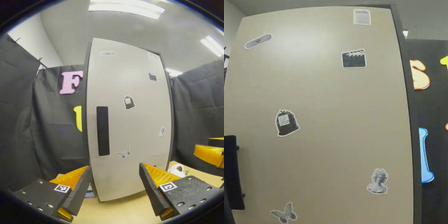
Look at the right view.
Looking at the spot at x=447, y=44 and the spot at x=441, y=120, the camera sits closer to the spot at x=441, y=120.
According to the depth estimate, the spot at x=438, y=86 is 40 inches from the camera.
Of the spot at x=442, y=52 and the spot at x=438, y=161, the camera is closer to the spot at x=438, y=161.
